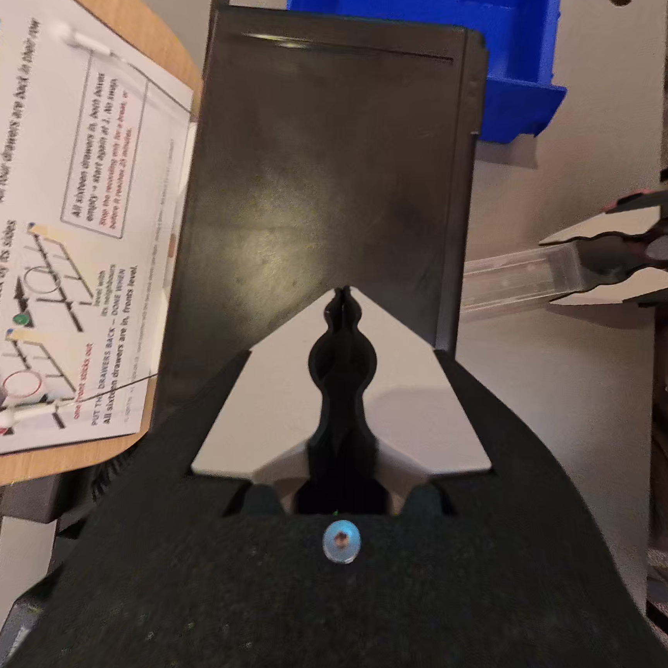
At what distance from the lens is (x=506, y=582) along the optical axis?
46 mm

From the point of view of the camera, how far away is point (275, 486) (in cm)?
6.8

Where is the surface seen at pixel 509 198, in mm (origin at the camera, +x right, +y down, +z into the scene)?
(225, -173, 382)

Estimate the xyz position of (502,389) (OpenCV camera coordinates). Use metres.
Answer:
(0.207, 0.067, 0.375)

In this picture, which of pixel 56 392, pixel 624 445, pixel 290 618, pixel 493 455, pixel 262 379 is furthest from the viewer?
pixel 624 445

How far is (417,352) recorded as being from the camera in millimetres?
95

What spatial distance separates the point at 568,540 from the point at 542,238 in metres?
0.425

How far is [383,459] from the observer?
7.0 cm

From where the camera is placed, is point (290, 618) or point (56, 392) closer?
point (290, 618)

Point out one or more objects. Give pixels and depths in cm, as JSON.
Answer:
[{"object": "drawer", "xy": [510, 278], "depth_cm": 37.4}]

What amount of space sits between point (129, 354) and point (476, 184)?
1.372ft

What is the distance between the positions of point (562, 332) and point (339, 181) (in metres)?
0.356

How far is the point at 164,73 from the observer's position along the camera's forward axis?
0.246 metres

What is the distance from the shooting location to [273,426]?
74mm

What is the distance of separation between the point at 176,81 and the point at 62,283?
0.602ft

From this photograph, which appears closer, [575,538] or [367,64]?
[575,538]

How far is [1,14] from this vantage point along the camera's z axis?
17.6cm

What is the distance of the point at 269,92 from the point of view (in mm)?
175
